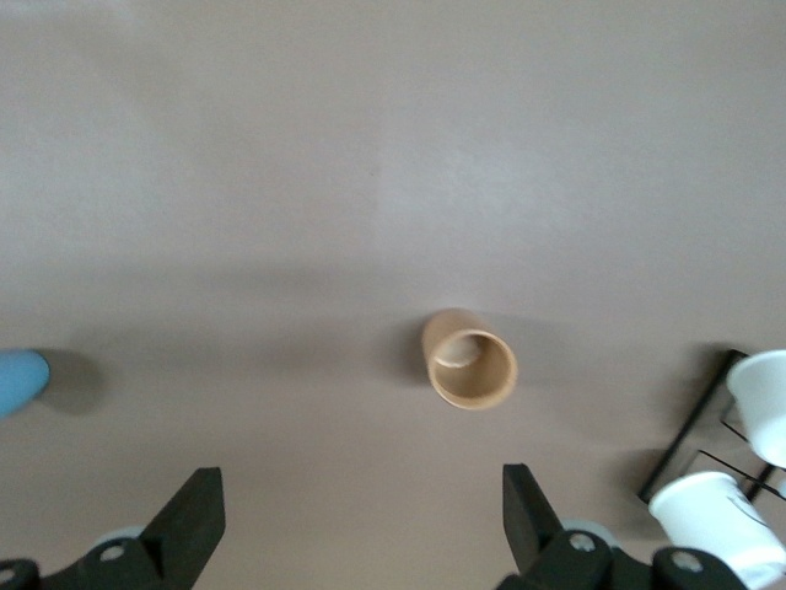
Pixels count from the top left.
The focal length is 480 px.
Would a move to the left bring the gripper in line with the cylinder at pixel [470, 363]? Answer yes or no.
no
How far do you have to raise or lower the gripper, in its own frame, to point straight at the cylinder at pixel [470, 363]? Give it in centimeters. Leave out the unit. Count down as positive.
6
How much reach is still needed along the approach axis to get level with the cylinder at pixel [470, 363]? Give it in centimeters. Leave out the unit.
37
